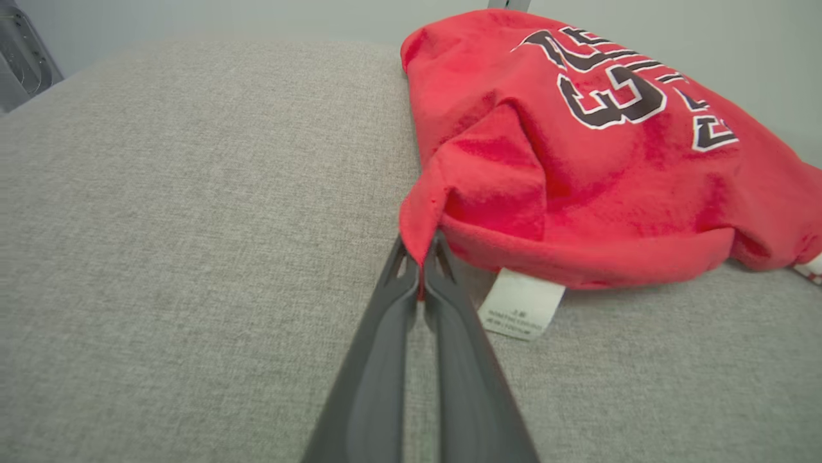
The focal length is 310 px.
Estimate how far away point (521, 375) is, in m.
0.123
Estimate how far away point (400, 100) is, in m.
0.242
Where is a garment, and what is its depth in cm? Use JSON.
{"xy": [606, 179], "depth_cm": 17.2}
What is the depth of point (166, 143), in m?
0.180
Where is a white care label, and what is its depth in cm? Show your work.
Position in the image: (521, 304)
Endpoints: (487, 296), (553, 316)
Size in the image = √((553 - 487)² + (316 - 296)²) = 69 px
Real size ≈ 2.6 cm
Distance from the camera = focal length · real size / size in the image = 310 · 2.6 / 69 = 11.7 cm
